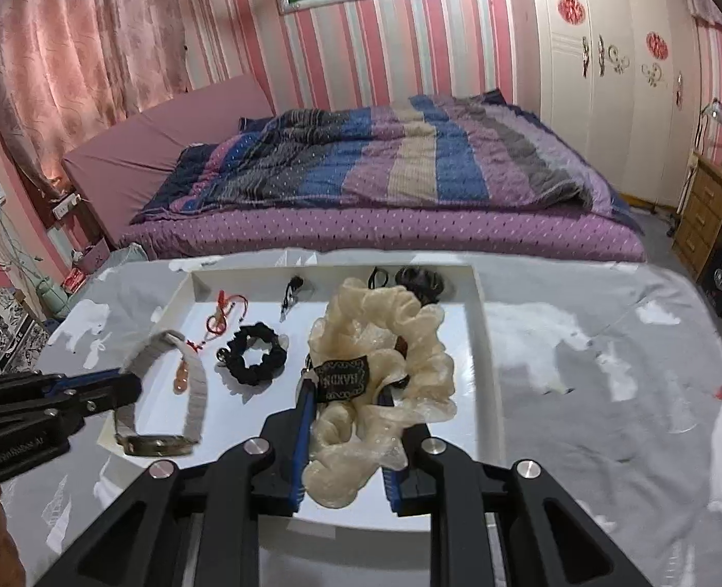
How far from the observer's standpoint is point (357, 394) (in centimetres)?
11.2

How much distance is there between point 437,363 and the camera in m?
0.11

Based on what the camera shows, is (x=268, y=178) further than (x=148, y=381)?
Yes

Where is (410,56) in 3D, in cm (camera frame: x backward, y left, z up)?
(-202.2, -42.9, 191.4)

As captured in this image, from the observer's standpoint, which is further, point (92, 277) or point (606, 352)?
point (92, 277)

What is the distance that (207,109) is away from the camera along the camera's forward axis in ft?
5.75

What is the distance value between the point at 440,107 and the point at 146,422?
222.9 cm

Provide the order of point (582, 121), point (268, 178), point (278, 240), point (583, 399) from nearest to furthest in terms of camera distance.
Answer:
point (583, 399)
point (278, 240)
point (268, 178)
point (582, 121)

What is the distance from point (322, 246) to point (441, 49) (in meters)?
2.17

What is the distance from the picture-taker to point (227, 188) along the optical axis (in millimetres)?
1202

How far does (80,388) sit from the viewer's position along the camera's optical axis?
0.11 metres

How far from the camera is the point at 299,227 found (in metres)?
1.01

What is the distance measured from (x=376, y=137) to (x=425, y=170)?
506mm

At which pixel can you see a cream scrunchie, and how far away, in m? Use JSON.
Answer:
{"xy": [383, 337], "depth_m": 0.119}

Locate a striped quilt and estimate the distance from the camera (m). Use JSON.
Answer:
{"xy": [393, 161], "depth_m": 1.149}

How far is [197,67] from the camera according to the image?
166.5 cm

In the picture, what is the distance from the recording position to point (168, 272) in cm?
41.3

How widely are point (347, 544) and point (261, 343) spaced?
0.20 m

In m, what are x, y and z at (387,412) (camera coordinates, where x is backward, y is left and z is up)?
(-0.094, -0.009, -0.037)
